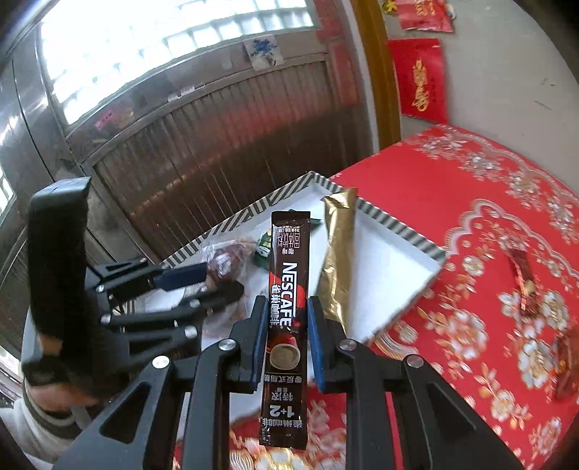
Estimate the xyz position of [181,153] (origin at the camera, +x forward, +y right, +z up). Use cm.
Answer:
(40.4, -22.2, 19.0)

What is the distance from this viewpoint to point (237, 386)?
65mm

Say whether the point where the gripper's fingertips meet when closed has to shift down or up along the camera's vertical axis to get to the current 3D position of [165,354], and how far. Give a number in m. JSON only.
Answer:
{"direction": "down", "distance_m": 0.021}

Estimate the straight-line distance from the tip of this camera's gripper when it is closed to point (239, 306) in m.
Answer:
0.077

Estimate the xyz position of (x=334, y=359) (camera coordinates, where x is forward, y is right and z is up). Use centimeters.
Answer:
(7.5, 1.8, -4.3)

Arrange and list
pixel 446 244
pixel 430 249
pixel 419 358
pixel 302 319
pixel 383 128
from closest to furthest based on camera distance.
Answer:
pixel 419 358
pixel 302 319
pixel 430 249
pixel 446 244
pixel 383 128

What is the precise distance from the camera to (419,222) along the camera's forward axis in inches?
9.59

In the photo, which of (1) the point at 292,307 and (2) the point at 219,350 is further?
(1) the point at 292,307

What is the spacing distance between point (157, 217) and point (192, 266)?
354 millimetres

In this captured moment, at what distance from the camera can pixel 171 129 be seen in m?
0.363

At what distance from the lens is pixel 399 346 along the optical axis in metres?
0.159

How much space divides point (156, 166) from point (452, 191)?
54.3 centimetres

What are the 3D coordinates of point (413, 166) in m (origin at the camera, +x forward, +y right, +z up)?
(0.327, 0.219, 0.135)

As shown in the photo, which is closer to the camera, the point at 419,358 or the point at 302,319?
the point at 419,358

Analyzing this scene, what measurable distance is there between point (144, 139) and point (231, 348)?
1.473 ft

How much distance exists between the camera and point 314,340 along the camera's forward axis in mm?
86

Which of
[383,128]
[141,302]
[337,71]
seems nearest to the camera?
[141,302]

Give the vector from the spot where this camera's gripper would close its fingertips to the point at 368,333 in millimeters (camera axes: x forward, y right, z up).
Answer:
(46, 70, -42)

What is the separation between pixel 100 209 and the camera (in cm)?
35.0

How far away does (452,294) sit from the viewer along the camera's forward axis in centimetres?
17.0

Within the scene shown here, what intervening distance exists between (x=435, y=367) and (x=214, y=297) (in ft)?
0.616

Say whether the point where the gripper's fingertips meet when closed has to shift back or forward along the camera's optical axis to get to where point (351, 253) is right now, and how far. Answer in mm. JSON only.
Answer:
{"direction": "forward", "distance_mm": 75}

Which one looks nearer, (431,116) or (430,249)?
(430,249)

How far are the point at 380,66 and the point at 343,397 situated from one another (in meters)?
0.742

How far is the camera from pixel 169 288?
165 millimetres

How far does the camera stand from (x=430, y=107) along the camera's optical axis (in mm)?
445

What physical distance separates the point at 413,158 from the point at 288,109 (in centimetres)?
30.8
